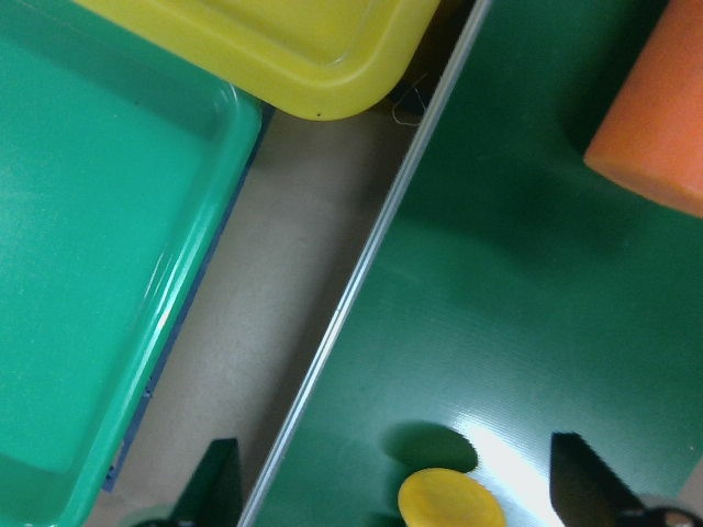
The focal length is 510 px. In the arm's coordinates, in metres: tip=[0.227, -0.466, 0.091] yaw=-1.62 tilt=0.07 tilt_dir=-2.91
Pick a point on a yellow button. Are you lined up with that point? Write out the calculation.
Yellow button: at (437, 496)
Where the gripper would land: (383, 403)
Error right in the picture ≈ 0.020 m
Error up in the picture ≈ -0.036 m
Picture right, in the arm's axes = (cos(yaw), sin(yaw)) = (cos(-1.62), sin(-1.62)) = (-0.049, -0.999)
Picture up, in the arm's axes = (-sin(yaw), cos(yaw)) = (0.999, -0.049)
Move = error right × picture right + error up × picture up = 0.020 × (-0.049, -0.999) + (-0.036) × (0.999, -0.049) = (-0.037, -0.018) m
Target = tip + move = (0.227, -0.466) + (-0.037, -0.018) = (0.190, -0.484) m
Length of the move = √((-0.037)² + (-0.018)²) = 0.041 m
Lined up (within 0.02 m)? 0.041 ≥ 0.02, so no
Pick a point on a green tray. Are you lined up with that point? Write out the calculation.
Green tray: at (125, 143)
Where the gripper would land: (383, 403)
Error right in the picture ≈ -0.111 m
Error up in the picture ≈ 0.101 m
Picture right, in the arm's axes = (cos(yaw), sin(yaw)) = (cos(-1.62), sin(-1.62)) = (-0.049, -0.999)
Picture up, in the arm's axes = (-sin(yaw), cos(yaw)) = (0.999, -0.049)
Move = error right × picture right + error up × picture up = -0.111 × (-0.049, -0.999) + 0.101 × (0.999, -0.049) = (0.106, 0.106) m
Target = tip + move = (0.227, -0.466) + (0.106, 0.106) = (0.333, -0.360) m
Length of the move = √(0.106² + 0.106²) = 0.150 m
Lined up (within 0.02 m)? 0.150 ≥ 0.02, so no
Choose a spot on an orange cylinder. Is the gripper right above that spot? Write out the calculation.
Orange cylinder: at (645, 147)
Where the gripper would land: (383, 403)
Error right in the picture ≈ 0.073 m
Error up in the picture ≈ 0.091 m
Picture right, in the arm's axes = (cos(yaw), sin(yaw)) = (cos(-1.62), sin(-1.62)) = (-0.049, -0.999)
Picture up, in the arm's axes = (-sin(yaw), cos(yaw)) = (0.999, -0.049)
Move = error right × picture right + error up × picture up = 0.073 × (-0.049, -0.999) + 0.091 × (0.999, -0.049) = (0.087, -0.077) m
Target = tip + move = (0.227, -0.466) + (0.087, -0.077) = (0.314, -0.543) m
Length of the move = √(0.087² + (-0.077)²) = 0.116 m
Lined up (within 0.02 m)? 0.116 ≥ 0.02, so no
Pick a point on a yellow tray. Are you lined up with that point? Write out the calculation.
Yellow tray: at (321, 59)
Where the gripper would land: (383, 403)
Error right in the picture ≈ -0.022 m
Error up in the picture ≈ 0.133 m
Picture right, in the arm's axes = (cos(yaw), sin(yaw)) = (cos(-1.62), sin(-1.62)) = (-0.049, -0.999)
Picture up, in the arm's axes = (-sin(yaw), cos(yaw)) = (0.999, -0.049)
Move = error right × picture right + error up × picture up = -0.022 × (-0.049, -0.999) + 0.133 × (0.999, -0.049) = (0.134, 0.015) m
Target = tip + move = (0.227, -0.466) + (0.134, 0.015) = (0.361, -0.451) m
Length of the move = √(0.134² + 0.015²) = 0.135 m
Lined up (within 0.02 m)? 0.135 ≥ 0.02, so no
